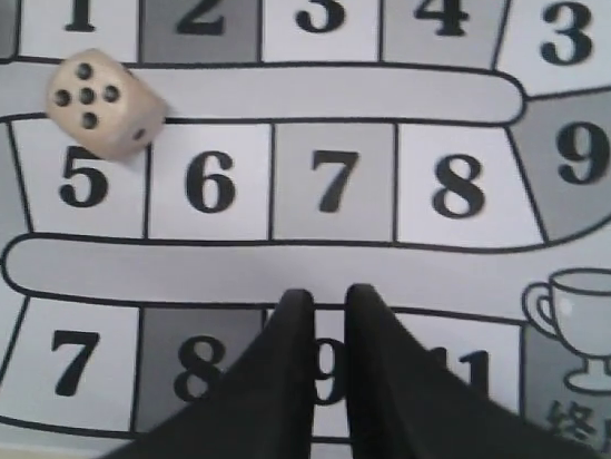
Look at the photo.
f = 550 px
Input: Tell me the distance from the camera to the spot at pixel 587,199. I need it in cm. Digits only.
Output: 19.8
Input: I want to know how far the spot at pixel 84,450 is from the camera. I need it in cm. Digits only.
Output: 20.7
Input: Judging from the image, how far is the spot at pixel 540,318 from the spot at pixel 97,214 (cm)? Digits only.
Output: 16.7
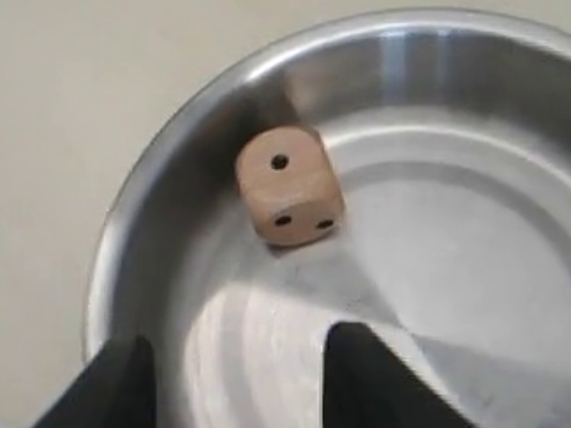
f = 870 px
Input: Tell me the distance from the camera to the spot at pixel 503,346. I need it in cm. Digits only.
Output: 27.2
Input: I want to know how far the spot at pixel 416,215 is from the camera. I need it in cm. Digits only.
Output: 29.1
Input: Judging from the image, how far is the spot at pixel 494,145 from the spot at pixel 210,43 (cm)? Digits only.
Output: 11.2
